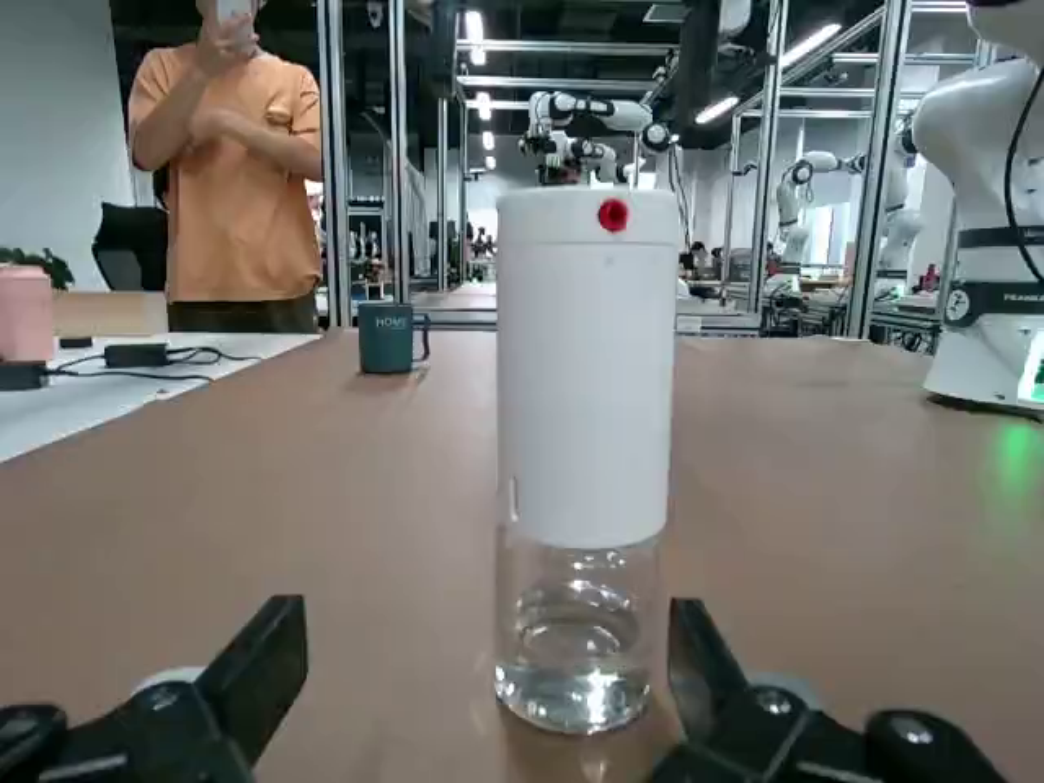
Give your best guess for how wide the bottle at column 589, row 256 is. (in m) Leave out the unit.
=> 0.057
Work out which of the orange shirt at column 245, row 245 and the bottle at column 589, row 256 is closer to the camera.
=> bottle
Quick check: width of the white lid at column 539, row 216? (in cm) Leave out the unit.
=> 1.5
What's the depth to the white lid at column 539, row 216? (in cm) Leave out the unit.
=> 18.6
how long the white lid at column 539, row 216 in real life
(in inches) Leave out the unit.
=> 2.2
